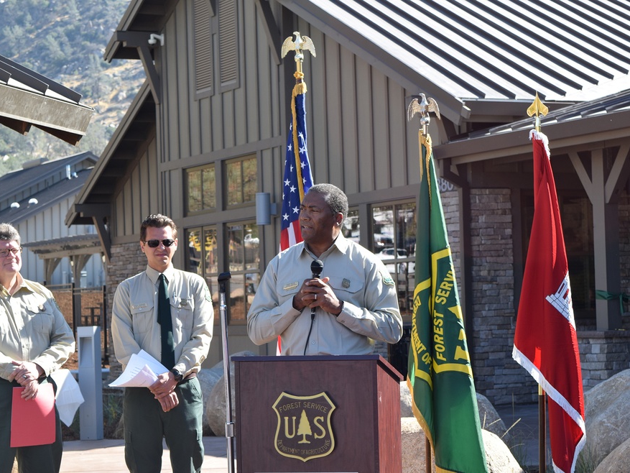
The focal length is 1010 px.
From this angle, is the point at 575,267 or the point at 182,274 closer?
the point at 182,274

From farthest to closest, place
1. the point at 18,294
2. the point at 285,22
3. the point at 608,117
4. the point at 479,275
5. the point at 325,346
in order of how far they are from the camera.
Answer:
the point at 285,22
the point at 479,275
the point at 608,117
the point at 18,294
the point at 325,346

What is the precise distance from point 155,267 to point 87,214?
14.1 meters

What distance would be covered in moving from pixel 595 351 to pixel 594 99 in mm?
2925

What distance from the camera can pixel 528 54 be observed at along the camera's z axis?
41.7 ft

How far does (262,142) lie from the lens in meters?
14.8

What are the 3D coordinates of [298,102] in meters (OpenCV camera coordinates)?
(-0.13, -1.02, 7.72)

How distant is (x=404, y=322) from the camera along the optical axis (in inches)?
491

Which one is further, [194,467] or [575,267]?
[575,267]

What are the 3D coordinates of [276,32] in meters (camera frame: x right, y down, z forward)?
(-0.54, -2.90, 14.39)

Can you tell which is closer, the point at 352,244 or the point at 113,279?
the point at 352,244

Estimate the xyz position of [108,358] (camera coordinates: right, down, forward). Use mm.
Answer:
(-4258, 2506, 20736)

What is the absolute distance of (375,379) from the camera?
4.25 meters

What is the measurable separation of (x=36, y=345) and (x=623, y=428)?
165 inches

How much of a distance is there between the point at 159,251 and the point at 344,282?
1.32 metres

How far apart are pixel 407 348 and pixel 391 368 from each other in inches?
229

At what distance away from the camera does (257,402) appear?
433 centimetres

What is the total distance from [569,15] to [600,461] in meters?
8.68

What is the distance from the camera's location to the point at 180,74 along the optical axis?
16.6 meters

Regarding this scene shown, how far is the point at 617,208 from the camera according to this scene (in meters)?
10.2

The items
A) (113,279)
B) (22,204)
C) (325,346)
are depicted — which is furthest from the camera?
(22,204)

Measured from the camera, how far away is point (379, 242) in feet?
42.2

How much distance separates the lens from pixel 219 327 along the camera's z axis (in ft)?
52.3
